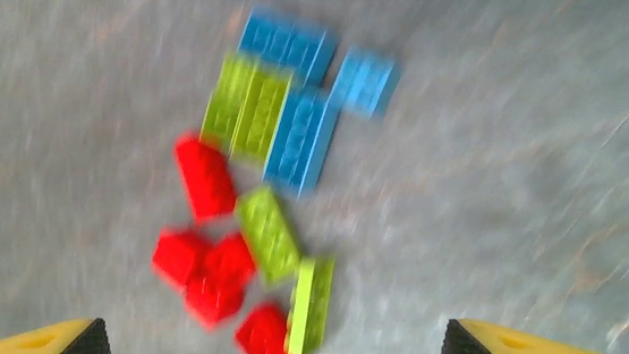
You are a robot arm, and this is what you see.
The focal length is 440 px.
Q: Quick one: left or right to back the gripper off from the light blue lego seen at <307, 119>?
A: left
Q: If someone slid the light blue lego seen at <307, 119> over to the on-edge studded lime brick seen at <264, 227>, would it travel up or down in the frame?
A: down
